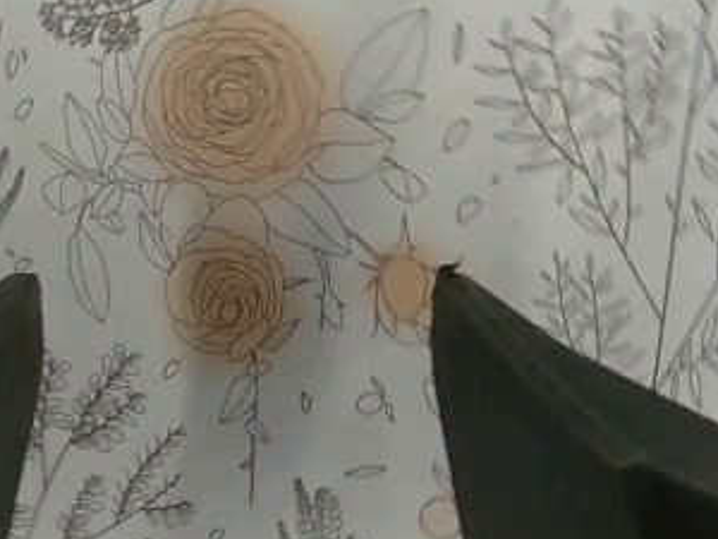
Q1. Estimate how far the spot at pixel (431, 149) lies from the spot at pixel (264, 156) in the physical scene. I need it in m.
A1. 0.035

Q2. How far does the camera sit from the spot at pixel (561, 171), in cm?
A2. 19.6

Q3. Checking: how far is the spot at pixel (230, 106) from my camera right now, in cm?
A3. 19.6

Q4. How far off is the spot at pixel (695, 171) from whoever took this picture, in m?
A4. 0.195

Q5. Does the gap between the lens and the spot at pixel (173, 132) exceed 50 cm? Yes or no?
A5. no

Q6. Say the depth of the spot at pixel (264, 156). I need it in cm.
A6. 19.7

